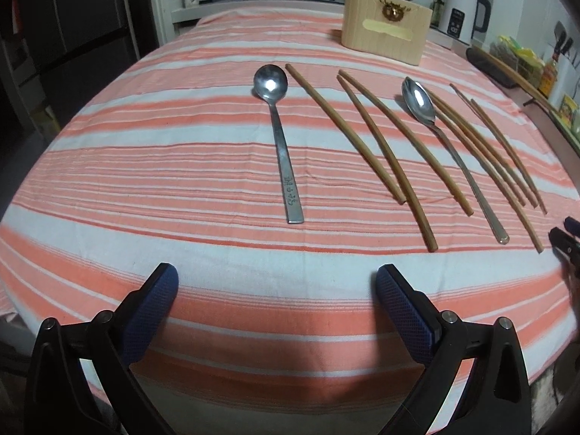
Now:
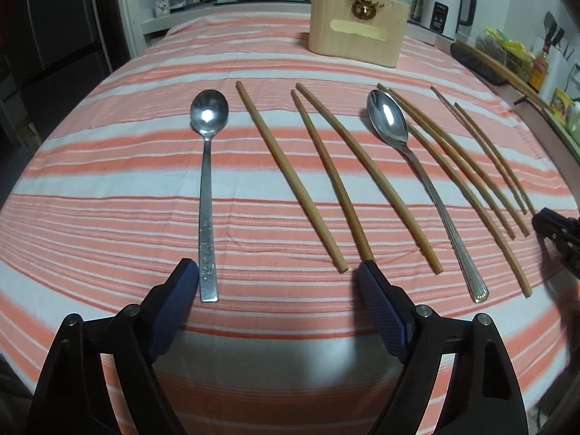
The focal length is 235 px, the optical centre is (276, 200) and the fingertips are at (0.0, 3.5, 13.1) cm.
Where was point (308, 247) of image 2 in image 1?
[373, 184]
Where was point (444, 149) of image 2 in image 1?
[464, 132]
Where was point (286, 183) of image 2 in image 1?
[347, 140]
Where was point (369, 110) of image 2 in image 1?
[404, 94]
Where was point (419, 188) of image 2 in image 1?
[448, 156]
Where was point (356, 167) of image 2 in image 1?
[398, 135]
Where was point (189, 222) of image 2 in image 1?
[269, 162]
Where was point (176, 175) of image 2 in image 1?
[248, 128]
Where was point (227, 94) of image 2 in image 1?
[284, 71]
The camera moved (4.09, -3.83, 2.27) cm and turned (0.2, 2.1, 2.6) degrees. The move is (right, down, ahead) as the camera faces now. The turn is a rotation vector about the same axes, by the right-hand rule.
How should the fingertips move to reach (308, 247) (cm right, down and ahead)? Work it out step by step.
Same point in image 1: (373, 184)
Lens distortion: small
Corrected for the turn = (373, 184) rotated by (-0.2, -2.1, -2.6) degrees = (362, 181)
Disparity in y = 181 - 247 = -66 px
Pixels from centre = 181 - 200 = -19 px
Depth = (focal length * move down - pixels from centre * move ahead) / disparity = (235 * (-3.83) - (-19) * 2.27) / (-66) = (-900.05 - (-43.13)) / (-66) = -856.92 / (-66) = 13.0 cm
Right of the camera = (x - centre x) * depth / focal length = (308 - 276) * 13.0 / 235 = 1.8 cm
Down from the camera = (y - centre y) * depth / focal length = (247 - 200) * 13.0 / 235 = 2.6 cm
Offset = (right, down, depth) - fingertips = (1.8, 2.6, 13.0) - (0.0, 3.5, 13.1) = (1.8, -0.9, -0.1) cm
If I closed now, would that point be between the fingertips? yes
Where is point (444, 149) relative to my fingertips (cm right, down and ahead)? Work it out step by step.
Same point in image 1: (464, 132)
Lens distortion: too large to triangulate
Estimated depth: about 18.4 cm
Right of the camera: about 16.5 cm
Down from the camera: about -5.0 cm
Offset = (right, down, depth) - fingertips = (16.5, -5.0, 18.4) - (0.0, 3.5, 13.1) = (16.5, -8.5, 5.3) cm
If I closed now, would that point be between the fingertips? no
